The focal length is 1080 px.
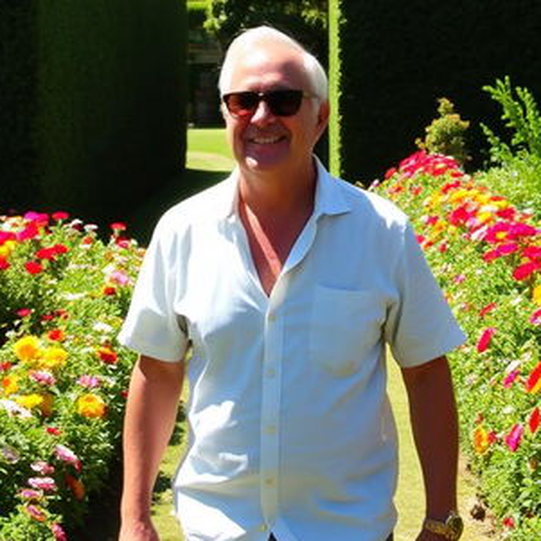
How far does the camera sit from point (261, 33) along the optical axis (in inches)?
90.0

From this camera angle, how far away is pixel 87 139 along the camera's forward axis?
466 inches

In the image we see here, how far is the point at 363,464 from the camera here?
2.19 metres

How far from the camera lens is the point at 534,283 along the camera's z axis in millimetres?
4647

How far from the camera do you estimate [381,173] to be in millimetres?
12088

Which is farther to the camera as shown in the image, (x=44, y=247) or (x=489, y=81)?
(x=489, y=81)

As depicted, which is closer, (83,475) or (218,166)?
(83,475)

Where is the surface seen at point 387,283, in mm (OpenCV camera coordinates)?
(237, 24, 2198)

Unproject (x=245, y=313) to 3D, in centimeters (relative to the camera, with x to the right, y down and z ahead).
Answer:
(-5, 9, 219)

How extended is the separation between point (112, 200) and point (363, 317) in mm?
11469

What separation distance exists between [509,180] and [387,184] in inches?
47.3

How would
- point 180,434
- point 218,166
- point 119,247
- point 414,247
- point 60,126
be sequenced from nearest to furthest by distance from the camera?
1. point 414,247
2. point 180,434
3. point 119,247
4. point 60,126
5. point 218,166

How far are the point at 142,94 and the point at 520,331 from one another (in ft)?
40.7

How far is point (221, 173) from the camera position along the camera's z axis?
806 inches

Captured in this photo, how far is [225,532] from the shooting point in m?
2.21

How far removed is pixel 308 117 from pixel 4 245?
3821mm

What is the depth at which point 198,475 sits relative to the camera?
228 centimetres

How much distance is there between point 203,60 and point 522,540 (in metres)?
32.5

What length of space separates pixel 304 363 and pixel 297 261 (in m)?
0.20

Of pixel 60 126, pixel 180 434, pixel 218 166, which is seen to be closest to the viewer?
pixel 180 434

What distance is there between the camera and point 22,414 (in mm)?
3887

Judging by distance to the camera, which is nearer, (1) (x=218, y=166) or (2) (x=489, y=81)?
(2) (x=489, y=81)

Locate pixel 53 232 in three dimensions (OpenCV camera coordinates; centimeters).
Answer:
(-145, -26, 724)
